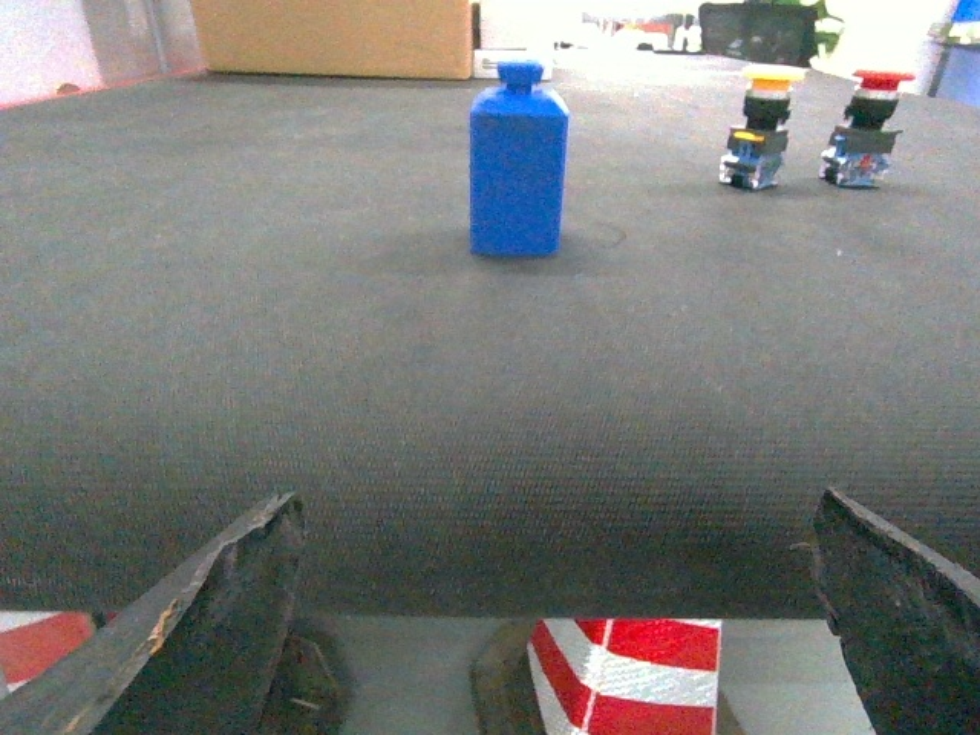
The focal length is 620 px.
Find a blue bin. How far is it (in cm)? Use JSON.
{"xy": [518, 118], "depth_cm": 27.9}
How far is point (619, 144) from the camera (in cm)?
57.4
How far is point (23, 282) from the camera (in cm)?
27.9
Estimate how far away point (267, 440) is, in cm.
19.5
